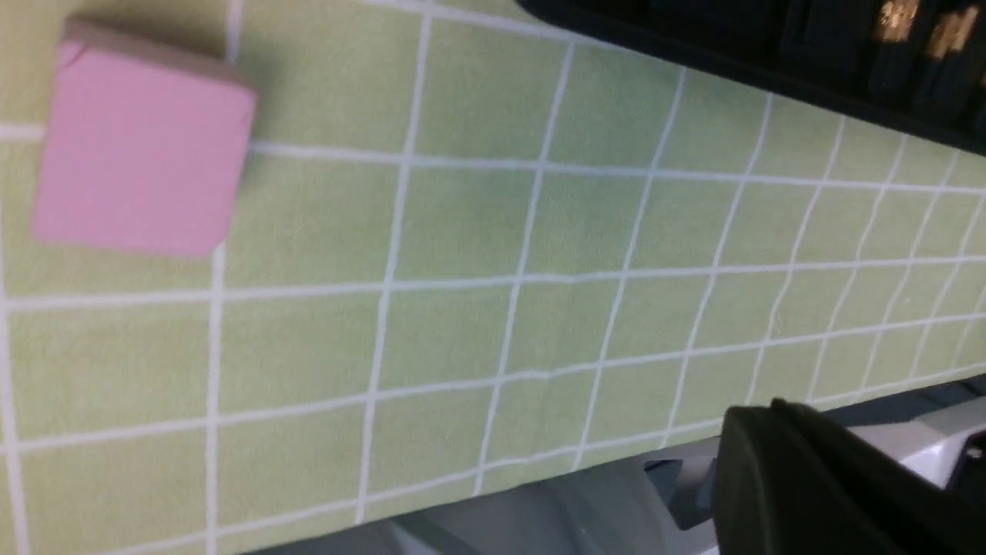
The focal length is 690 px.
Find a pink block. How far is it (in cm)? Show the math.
Position in the image: (139, 146)
Edge pixels: (127, 249), (163, 45)
Size in pixels = √((163 - 127)² + (249 - 45)²) = 207 px
Physical size ≈ 4.6 cm
Distance from the camera = focal length · physical size / size in pixels = 690 · 4.6 / 207 = 15.3 cm
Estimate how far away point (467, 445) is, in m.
0.264
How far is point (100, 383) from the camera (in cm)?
18.7
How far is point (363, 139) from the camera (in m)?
0.195
